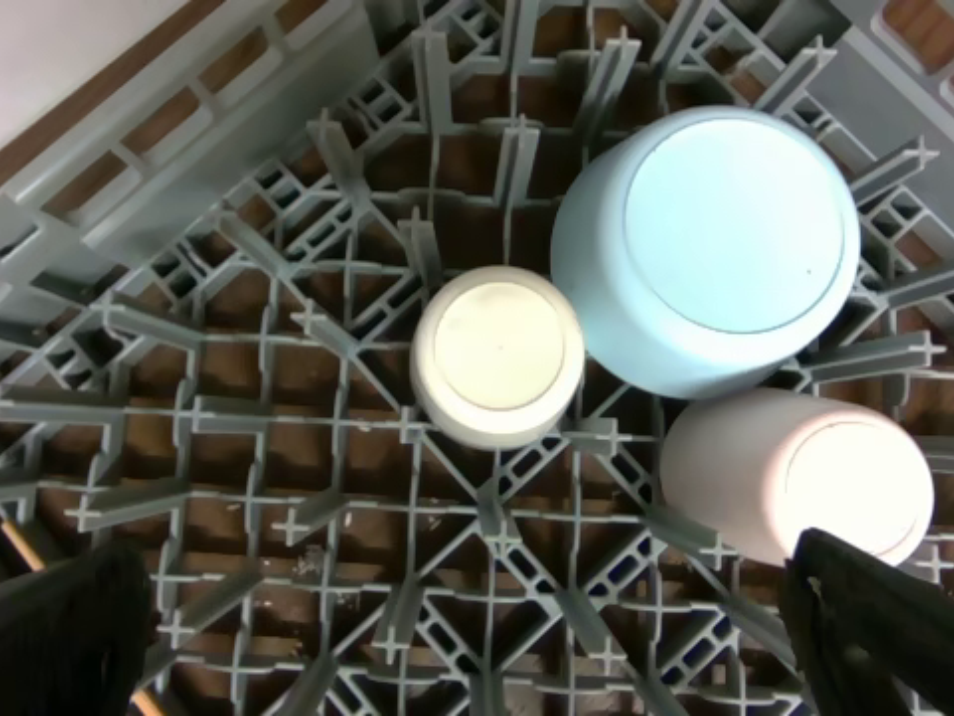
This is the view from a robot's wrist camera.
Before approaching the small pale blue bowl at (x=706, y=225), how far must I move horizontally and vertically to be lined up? right 8.9 cm / up 1.7 cm
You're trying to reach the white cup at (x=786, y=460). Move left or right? right
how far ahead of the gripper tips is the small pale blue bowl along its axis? 15.9 cm
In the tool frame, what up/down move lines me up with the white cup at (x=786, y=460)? down 5.3 cm
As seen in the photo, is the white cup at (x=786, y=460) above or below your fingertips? above
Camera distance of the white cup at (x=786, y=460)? 22.0 cm
